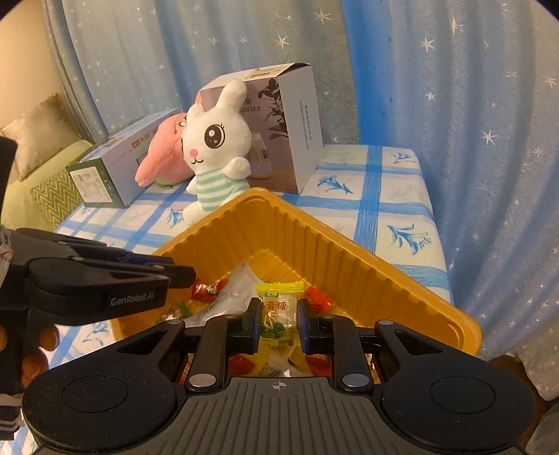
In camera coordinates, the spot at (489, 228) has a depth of 17 in.
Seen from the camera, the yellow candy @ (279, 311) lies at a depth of 6 in.
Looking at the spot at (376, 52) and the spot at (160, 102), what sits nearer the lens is the spot at (376, 52).
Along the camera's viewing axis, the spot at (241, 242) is 12 in out.
